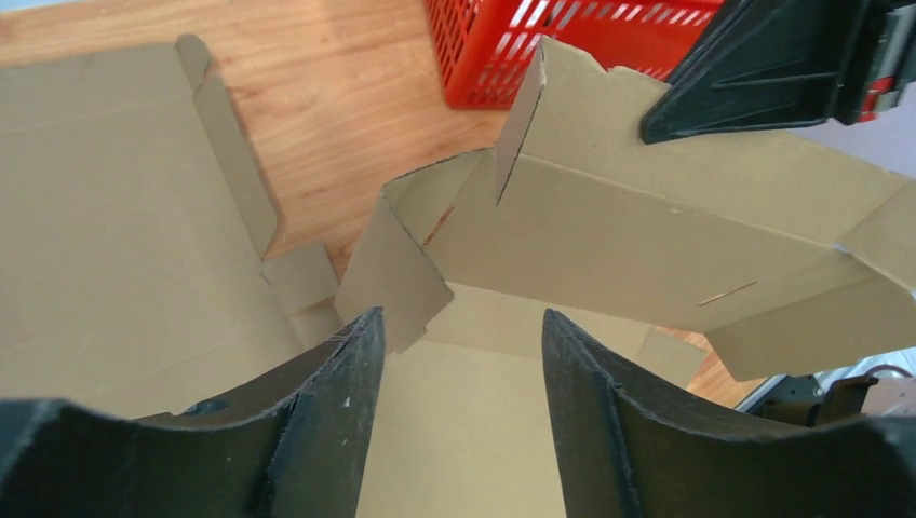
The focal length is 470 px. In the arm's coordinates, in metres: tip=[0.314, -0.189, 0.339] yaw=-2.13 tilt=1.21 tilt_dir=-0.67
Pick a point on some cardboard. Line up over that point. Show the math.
Cardboard: pixel (150, 313)
Going straight down, the gripper lands at: (364, 377)
Gap right in the picture ≈ -0.189 m
Gap up in the picture ≈ 0.048 m
Picture right, in the arm's axes = (cos(yaw), sin(yaw)) = (cos(-2.13), sin(-2.13)) = (-0.531, -0.848)
Picture up, in the arm's axes = (-sin(yaw), cos(yaw)) = (0.848, -0.531)
Move = gap right * picture right + gap up * picture up = -0.189 * (-0.531, -0.848) + 0.048 * (0.848, -0.531) = (0.141, 0.135) m
New position = tip + move = (0.314, -0.189) + (0.141, 0.135) = (0.455, -0.054) m
Distance to move = sqrt(0.141^2 + 0.135^2) = 0.195 m
Lined up to begin with (within 0.02 m)? 0.195 >= 0.02, so no
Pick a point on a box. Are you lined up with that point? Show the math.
Box: pixel (729, 236)
Going straight down, the gripper lands at: (364, 377)
Gap right in the picture ≈ 0.206 m
Gap up in the picture ≈ 0.080 m
Picture right, in the arm's axes = (cos(yaw), sin(yaw)) = (cos(-2.13), sin(-2.13)) = (-0.531, -0.848)
Picture up, in the arm's axes = (-sin(yaw), cos(yaw)) = (0.848, -0.531)
Move = gap right * picture right + gap up * picture up = 0.206 * (-0.531, -0.848) + 0.080 * (0.848, -0.531) = (-0.042, -0.217) m
New position = tip + move = (0.314, -0.189) + (-0.042, -0.217) = (0.272, -0.406) m
Distance to move = sqrt((-0.042)^2 + (-0.217)^2) = 0.221 m
Lined up (within 0.02 m)? 0.221 >= 0.02, so no
